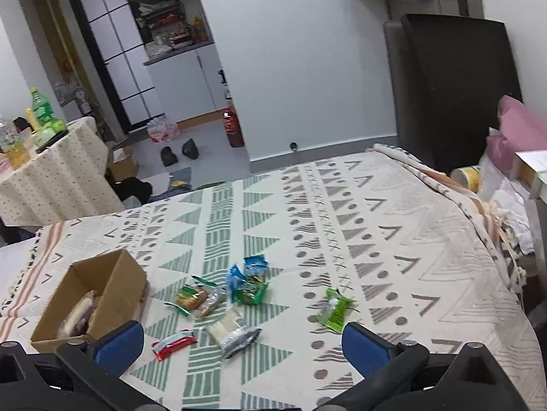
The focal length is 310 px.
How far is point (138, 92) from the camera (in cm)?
305.9
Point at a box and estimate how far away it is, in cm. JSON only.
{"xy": [114, 274], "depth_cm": 48.3}
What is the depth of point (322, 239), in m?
0.557
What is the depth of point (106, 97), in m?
3.055
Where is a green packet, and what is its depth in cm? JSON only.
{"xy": [332, 313], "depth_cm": 41.2}
